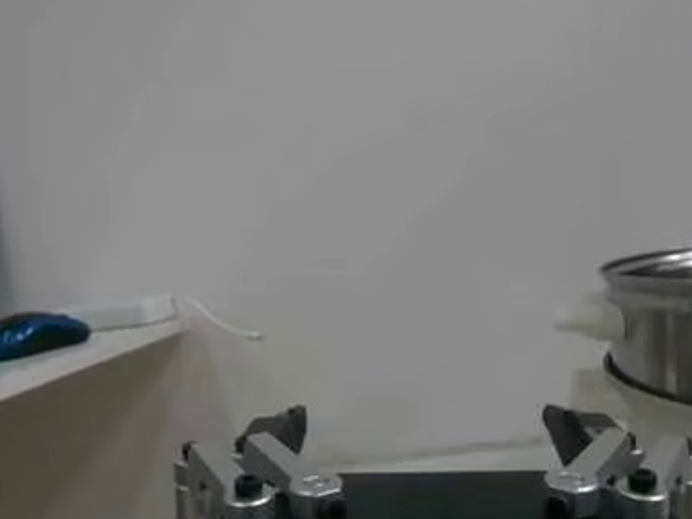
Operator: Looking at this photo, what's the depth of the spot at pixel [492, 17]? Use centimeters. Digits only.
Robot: 65.2
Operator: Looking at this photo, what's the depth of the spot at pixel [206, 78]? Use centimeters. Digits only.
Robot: 70.5
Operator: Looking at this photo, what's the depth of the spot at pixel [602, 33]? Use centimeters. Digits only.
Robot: 63.5
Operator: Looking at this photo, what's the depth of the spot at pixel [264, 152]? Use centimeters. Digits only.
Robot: 70.1
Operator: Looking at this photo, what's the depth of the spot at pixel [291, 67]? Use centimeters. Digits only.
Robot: 69.0
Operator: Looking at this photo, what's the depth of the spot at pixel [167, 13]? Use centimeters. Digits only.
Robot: 70.8
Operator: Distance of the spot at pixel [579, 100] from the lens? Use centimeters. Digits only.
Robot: 64.3
